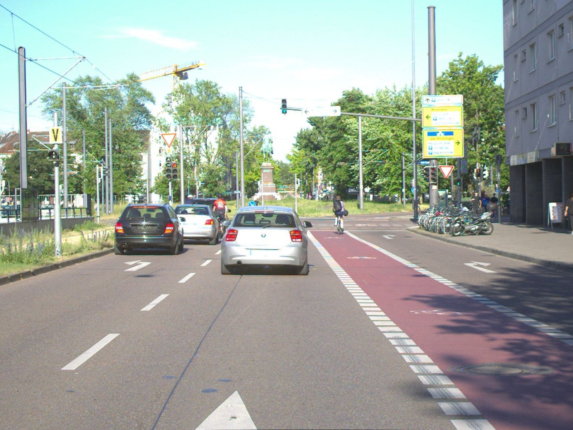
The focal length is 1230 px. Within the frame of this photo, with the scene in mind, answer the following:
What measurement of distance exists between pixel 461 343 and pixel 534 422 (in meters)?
4.84

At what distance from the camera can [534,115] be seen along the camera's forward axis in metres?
60.2

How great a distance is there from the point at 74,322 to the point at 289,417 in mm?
7150

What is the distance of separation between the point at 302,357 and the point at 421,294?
29.2 ft

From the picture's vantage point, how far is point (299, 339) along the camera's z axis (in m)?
13.5

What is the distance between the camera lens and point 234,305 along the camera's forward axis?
59.2 feet

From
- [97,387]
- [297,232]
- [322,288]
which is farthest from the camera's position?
[297,232]

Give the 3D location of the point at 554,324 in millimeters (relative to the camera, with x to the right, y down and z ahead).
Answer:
(3427, 1386, 15657)

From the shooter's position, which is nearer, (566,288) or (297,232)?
(566,288)

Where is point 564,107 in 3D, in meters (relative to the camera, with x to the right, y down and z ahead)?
(12.21, -4.69, 53.64)

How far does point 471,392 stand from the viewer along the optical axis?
9742 mm

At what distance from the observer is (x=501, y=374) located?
10.8 metres

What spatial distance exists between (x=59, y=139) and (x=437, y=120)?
38.3 m

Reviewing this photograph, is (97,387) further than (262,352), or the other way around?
(262,352)

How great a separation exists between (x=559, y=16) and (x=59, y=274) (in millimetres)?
34679

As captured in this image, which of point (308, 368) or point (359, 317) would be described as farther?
point (359, 317)

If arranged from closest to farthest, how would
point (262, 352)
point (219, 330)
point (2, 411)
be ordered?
point (2, 411) → point (262, 352) → point (219, 330)

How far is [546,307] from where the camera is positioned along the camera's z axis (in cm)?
1827

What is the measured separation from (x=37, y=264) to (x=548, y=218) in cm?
3950

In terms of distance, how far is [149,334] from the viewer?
45.7 ft

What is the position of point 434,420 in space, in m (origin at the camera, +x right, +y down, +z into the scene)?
(1.02, 1.41, 8.46)

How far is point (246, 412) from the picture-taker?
8.78 metres

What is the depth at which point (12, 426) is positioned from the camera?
808 centimetres
